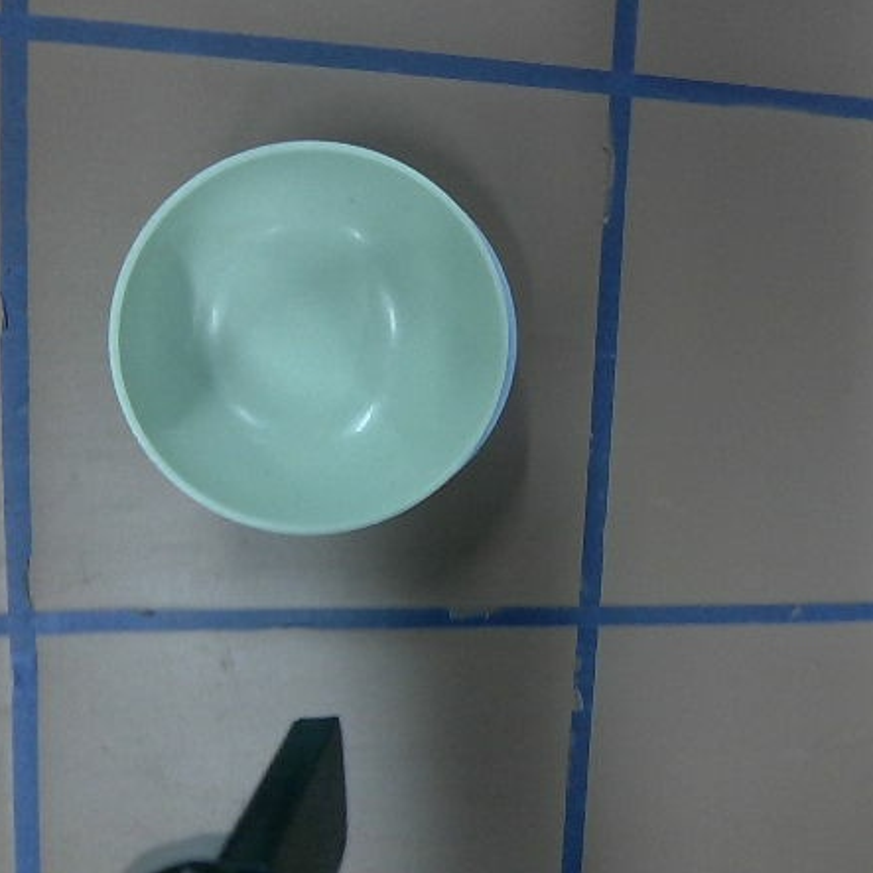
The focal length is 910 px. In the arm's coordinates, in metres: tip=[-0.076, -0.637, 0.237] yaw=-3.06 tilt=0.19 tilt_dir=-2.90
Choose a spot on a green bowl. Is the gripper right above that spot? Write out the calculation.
Green bowl: at (314, 332)
Where the gripper would land: (472, 490)
Gap right in the image ~ -0.064 m
Gap up in the image ~ 0.071 m
Image right, in the arm's axes = (cos(yaw), sin(yaw)) = (cos(-3.06), sin(-3.06)) = (-0.997, -0.082)
Image up, in the arm's axes = (-sin(yaw), cos(yaw)) = (0.082, -0.997)
Move = gap right * image right + gap up * image up = -0.064 * (-0.997, -0.082) + 0.071 * (0.082, -0.997) = (0.070, -0.066) m
Goal = tip + move = (-0.076, -0.637) + (0.070, -0.066) = (-0.006, -0.703) m
Length of the move = sqrt(0.070**2 + (-0.066)**2) = 0.096 m
Lined up (within 0.02 m)? 0.096 >= 0.02, so no
